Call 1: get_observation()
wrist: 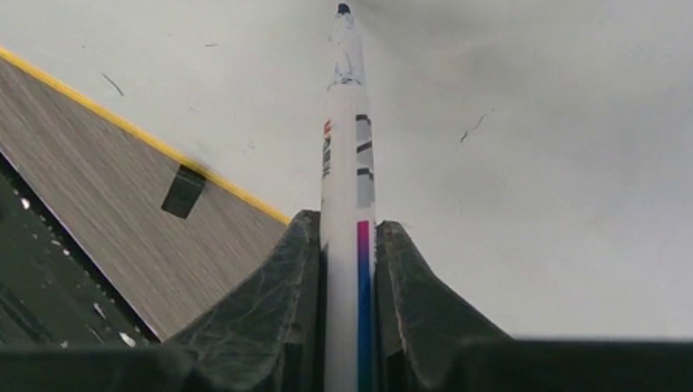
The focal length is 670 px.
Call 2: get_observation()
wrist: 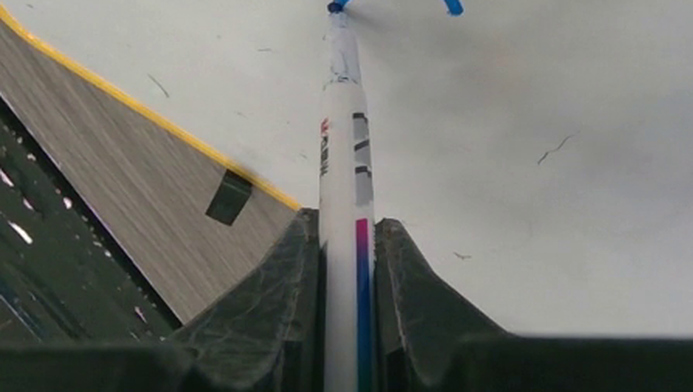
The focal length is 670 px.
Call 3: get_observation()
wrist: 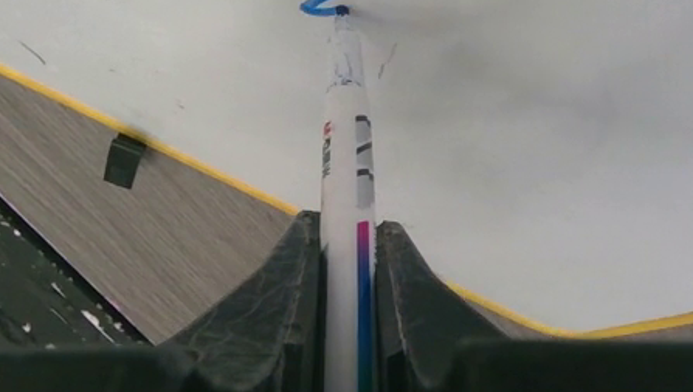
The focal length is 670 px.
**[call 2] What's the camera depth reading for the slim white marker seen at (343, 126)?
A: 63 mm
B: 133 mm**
B

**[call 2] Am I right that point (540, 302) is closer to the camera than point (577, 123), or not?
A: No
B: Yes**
A

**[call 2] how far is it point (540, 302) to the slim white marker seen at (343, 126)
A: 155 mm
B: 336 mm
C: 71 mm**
A

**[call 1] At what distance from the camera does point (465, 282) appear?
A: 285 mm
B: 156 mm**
A

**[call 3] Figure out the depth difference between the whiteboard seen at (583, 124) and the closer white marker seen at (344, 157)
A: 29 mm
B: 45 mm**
B

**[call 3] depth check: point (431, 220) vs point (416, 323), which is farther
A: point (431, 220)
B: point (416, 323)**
A

